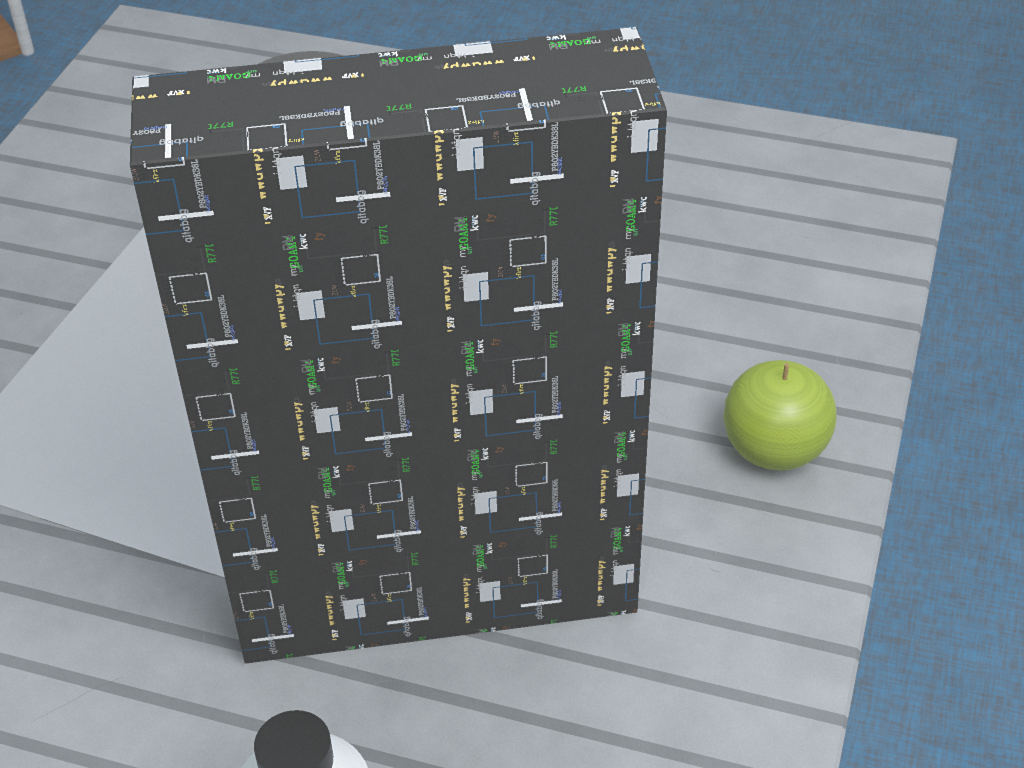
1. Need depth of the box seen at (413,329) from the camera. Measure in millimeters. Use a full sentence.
From the viewpoint of this photo, the box seen at (413,329) is 663 millimeters away.
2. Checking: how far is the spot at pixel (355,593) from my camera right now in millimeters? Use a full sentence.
Relative to the camera, the spot at pixel (355,593) sits at a depth of 778 millimeters.
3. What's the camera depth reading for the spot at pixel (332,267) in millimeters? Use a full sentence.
The camera is separated from the spot at pixel (332,267) by 634 millimeters.
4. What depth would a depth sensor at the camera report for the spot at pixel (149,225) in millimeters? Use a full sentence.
In this image, the depth of the spot at pixel (149,225) is roughly 607 millimeters.
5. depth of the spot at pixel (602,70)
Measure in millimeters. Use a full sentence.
Seen from the camera, the spot at pixel (602,70) lies at a depth of 621 millimeters.
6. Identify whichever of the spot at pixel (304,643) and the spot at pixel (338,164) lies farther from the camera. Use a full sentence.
Of the pair the spot at pixel (304,643) and the spot at pixel (338,164), the one farther out is the spot at pixel (304,643).
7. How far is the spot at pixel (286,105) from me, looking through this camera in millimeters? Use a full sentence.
Along the camera's viewing axis, the spot at pixel (286,105) is 609 millimeters out.
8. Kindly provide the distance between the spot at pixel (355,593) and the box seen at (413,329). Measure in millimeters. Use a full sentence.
distance from the spot at pixel (355,593) to the box seen at (413,329) is roughly 171 millimeters
